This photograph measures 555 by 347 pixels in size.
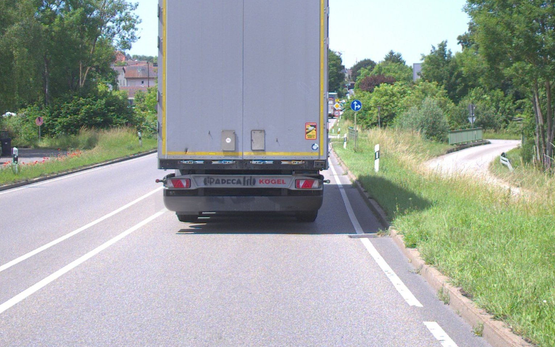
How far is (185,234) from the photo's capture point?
18.5 m

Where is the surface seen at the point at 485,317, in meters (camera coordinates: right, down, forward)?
(1.64, 1.12, 9.78)

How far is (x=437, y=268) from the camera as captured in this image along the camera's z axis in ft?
43.2

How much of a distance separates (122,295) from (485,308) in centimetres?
361

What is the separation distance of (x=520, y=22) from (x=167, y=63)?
3970cm

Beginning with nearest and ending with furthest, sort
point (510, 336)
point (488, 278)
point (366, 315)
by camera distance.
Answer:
point (510, 336) < point (366, 315) < point (488, 278)

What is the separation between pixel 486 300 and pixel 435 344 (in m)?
1.18

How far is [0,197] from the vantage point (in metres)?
28.1

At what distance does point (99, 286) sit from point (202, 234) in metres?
6.17

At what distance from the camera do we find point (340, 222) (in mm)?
20966

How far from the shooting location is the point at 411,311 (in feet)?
35.4

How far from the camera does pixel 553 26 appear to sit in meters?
57.5

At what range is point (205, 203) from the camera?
1816 centimetres

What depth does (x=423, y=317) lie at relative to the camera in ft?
34.4

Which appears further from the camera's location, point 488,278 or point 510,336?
point 488,278

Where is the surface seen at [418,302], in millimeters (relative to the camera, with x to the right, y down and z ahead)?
(1293, 1175, 11367)

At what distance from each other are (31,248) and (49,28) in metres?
62.8

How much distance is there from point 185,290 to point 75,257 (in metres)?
3.21

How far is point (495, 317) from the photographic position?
9.69 m

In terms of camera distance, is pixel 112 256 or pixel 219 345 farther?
pixel 112 256

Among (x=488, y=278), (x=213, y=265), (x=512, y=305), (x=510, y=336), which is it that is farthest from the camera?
(x=213, y=265)

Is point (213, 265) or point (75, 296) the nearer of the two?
point (75, 296)

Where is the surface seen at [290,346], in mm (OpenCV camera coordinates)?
(95, 1252, 9063)
